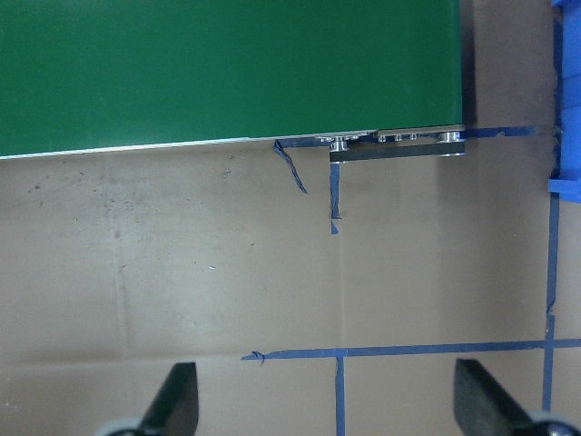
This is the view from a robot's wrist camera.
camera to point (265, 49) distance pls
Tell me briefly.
Estimated at 37.7 centimeters.

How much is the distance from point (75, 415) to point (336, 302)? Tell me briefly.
Around 33.9 centimeters.

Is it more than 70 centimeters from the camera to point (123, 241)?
nope

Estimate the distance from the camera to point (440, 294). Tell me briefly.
Roughly 47.2 centimeters from the viewpoint.

